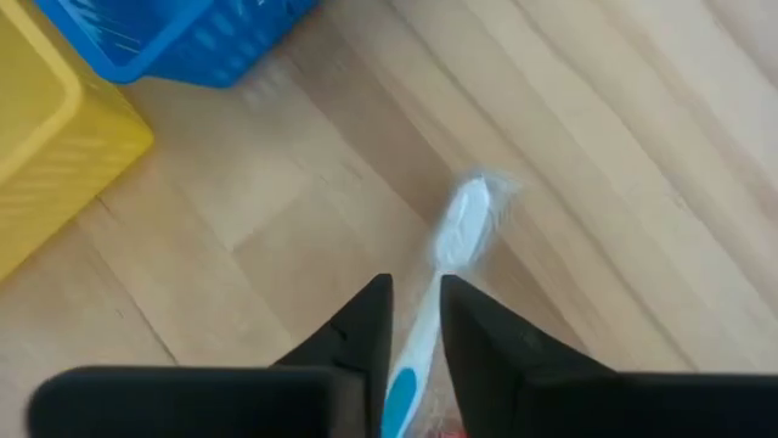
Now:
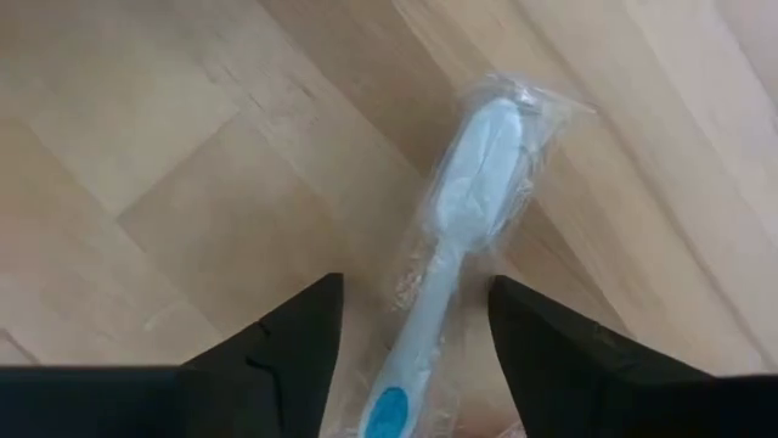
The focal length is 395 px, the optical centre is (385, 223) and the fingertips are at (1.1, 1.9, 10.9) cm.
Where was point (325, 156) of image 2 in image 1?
[366, 214]
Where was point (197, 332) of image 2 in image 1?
[273, 333]
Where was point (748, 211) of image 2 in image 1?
[665, 258]
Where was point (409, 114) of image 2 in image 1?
[420, 188]
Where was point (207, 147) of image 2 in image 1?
[290, 207]
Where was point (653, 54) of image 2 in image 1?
[583, 150]
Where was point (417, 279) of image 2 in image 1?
[423, 292]
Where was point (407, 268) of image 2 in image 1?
[417, 286]
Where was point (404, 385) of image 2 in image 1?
[414, 366]
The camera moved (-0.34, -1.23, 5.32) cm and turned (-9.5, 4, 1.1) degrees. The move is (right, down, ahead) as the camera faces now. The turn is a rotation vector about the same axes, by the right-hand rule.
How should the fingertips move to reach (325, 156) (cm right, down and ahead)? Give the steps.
Match in image 1: (366, 214)
Lens distortion: small
With the camera's turn undone = (366, 214) rotated by (9.5, -4, -1.1) degrees = (337, 148)
Parallax in x = 337 − 325 = 12 px
Pixels from centre = 337 − 385 = -48 px
Depth = (focal length × move right − pixels from centre × move ahead) / parallax = (395 × (-0.34) − (-48) × 5.32) / 12 = (-134.3 − (-255.36)) / 12 = 121.06 / 12 = 10.1 cm
Right of the camera = (x − centre x) × depth / focal length = (325 − 385) × 10.1 / 395 = -1.5 cm
Down from the camera = (y − centre y) × depth / focal length = (156 − 223) × 10.1 / 395 = -1.7 cm
Offset = (right, down, depth) − fingertips = (-1.5, -1.7, 10.1) − (1.1, 1.9, 10.9) = (-2.6, -3.6, -0.8) cm
Between the fingers? no
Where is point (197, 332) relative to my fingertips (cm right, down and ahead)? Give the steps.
Match in image 1: (273, 333)
Lens distortion: small
With the camera's turn undone = (273, 333) rotated by (9.5, -4, -1.1) degrees = (248, 269)
Parallax in y = 269 − 332 = -63 px
Pixels from centre = 269 − 223 = 46 px
Depth = (focal length × move down − pixels from centre × move ahead) / parallax = (395 × (-1.23) − 46 × 5.32) / (-63) = (-485.85 − 244.72) / (-63) = -730.57 / (-63) = 11.6 cm
Right of the camera = (x − centre x) × depth / focal length = (197 − 385) × 11.6 / 395 = -5.5 cm
Down from the camera = (y − centre y) × depth / focal length = (332 − 223) × 11.6 / 395 = 3.2 cm
Offset = (right, down, depth) − fingertips = (-5.5, 3.2, 11.6) − (1.1, 1.9, 10.9) = (-6.6, 1.3, 0.7) cm
Between the fingers? no
